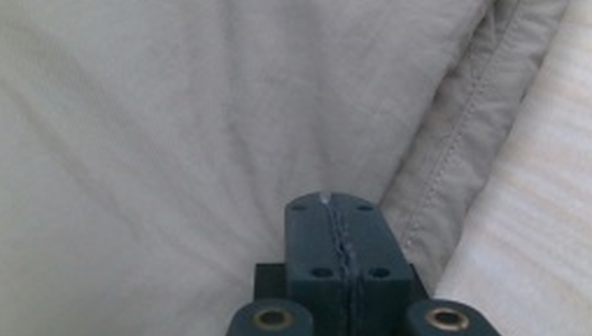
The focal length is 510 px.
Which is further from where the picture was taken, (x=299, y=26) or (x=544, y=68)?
(x=299, y=26)

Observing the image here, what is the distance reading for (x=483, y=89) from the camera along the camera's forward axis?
136 mm

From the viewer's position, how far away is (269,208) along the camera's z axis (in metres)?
0.129

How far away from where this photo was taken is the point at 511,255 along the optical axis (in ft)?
0.385

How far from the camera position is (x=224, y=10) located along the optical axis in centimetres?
17.6

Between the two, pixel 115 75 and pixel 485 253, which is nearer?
pixel 485 253

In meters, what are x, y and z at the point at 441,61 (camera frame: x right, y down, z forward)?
(0.041, -0.029, 0.146)

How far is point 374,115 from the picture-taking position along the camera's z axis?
0.444 feet

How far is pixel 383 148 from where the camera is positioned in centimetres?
12.7

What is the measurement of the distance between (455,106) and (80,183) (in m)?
0.103

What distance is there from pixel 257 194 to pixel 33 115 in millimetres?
76

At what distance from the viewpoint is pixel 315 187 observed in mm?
128

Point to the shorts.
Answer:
(143, 80)

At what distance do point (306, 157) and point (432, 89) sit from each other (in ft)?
0.126

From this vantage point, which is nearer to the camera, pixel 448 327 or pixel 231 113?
pixel 448 327

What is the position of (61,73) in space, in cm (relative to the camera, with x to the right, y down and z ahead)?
(-7.6, -3.0, 16.4)

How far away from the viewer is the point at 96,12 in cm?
17.8

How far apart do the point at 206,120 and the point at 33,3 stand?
0.074 meters
